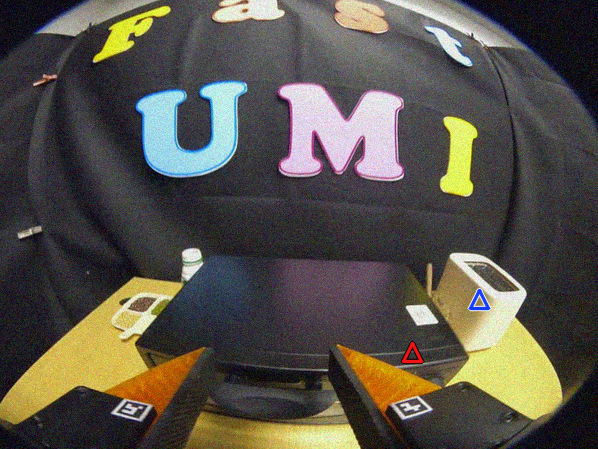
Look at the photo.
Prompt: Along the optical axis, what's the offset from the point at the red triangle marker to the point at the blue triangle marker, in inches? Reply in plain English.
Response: by 7.0 inches

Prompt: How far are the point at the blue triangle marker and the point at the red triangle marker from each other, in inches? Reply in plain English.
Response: About 11.9 inches, straight-line.

